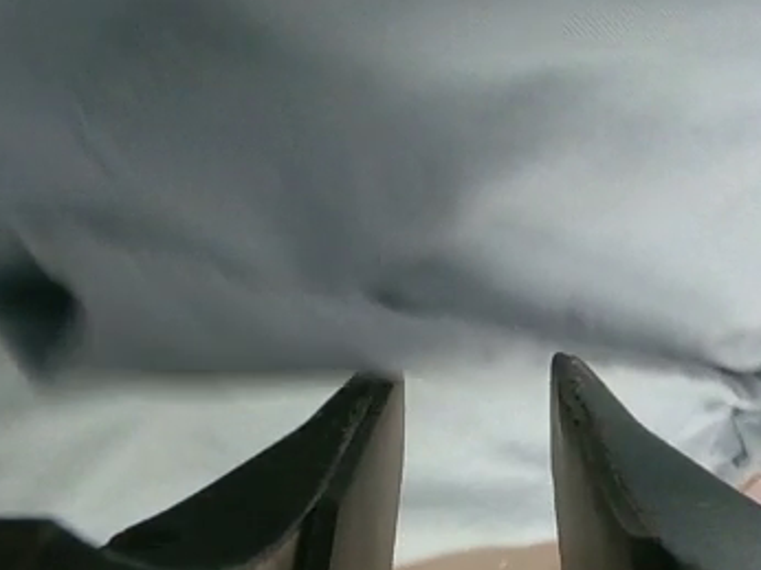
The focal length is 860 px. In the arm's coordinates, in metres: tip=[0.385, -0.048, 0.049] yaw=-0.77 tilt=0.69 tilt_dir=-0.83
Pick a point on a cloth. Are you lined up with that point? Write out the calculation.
Cloth: at (445, 60)
Going straight down, the gripper lands at: (378, 273)
Gap right in the picture ≈ 0.016 m
Gap up in the picture ≈ 0.044 m
Picture right, in the arm's axes = (cos(yaw), sin(yaw)) = (cos(-0.77), sin(-0.77)) = (0.718, -0.696)
Picture up, in the arm's axes = (-sin(yaw), cos(yaw)) = (0.696, 0.718)
Move = gap right × picture right + gap up × picture up = 0.016 × (0.718, -0.696) + 0.044 × (0.696, 0.718) = (0.042, 0.020) m
New position = tip + move = (0.385, -0.048) + (0.042, 0.020) = (0.427, -0.028) m
Length of the move = √(0.042² + 0.020²) = 0.047 m
Lined up (within 0.02 m)? 0.047 ≥ 0.02, so no
